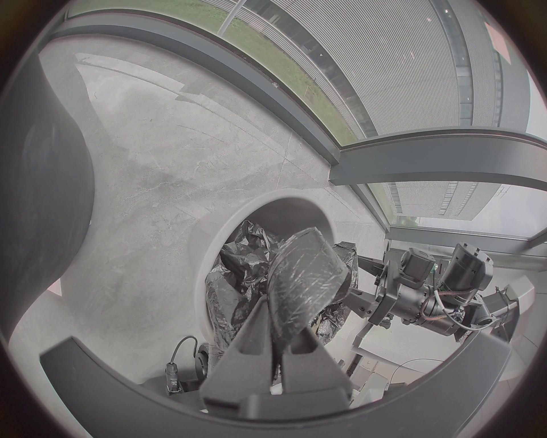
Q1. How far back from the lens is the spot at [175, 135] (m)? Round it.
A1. 0.25 m

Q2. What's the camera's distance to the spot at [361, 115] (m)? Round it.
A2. 0.40 m

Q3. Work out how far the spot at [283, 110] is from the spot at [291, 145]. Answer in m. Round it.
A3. 0.12 m

